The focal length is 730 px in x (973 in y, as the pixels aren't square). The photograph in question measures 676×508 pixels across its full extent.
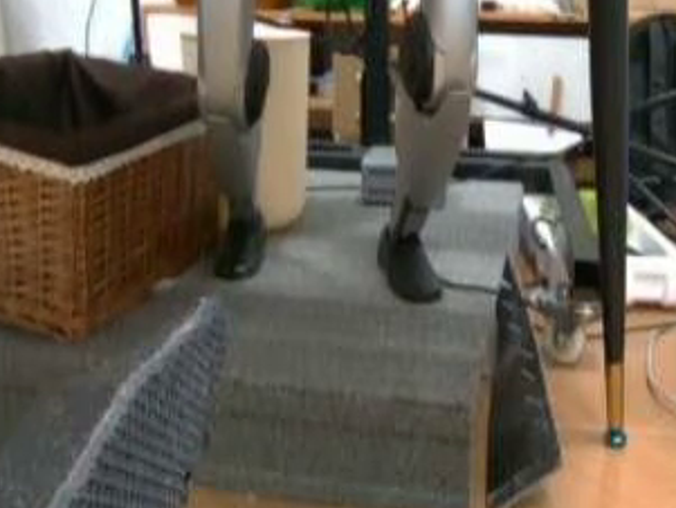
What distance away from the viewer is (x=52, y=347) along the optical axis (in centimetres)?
101.3

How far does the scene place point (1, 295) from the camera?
1045mm

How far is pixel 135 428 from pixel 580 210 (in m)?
1.36

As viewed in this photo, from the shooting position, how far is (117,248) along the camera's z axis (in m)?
1.07

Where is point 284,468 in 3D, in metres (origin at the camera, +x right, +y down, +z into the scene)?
(-0.062, 0.197, 0.899)

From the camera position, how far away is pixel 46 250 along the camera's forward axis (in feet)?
3.30

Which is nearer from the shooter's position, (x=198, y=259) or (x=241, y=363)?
(x=241, y=363)

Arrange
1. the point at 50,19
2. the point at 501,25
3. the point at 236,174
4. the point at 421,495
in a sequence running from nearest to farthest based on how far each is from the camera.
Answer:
the point at 421,495 < the point at 236,174 < the point at 501,25 < the point at 50,19

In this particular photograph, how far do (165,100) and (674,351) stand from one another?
94.1cm

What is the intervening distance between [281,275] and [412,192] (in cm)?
26.9

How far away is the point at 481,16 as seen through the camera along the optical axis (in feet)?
6.97

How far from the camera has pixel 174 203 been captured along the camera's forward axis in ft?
3.90

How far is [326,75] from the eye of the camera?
90.38 inches

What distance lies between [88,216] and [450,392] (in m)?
0.50

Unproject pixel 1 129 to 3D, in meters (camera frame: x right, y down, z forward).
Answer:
(-0.405, -0.112, 0.975)

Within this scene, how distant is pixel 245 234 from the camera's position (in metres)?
1.25

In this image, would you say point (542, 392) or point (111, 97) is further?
point (111, 97)

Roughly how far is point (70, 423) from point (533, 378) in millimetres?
924

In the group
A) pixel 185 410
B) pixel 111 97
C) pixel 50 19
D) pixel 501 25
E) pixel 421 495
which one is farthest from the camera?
pixel 50 19

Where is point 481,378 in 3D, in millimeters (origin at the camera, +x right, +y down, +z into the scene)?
(185, 119, 903)

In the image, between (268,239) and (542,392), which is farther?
(268,239)

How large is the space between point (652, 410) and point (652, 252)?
487 millimetres

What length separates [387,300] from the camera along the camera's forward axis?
3.621ft
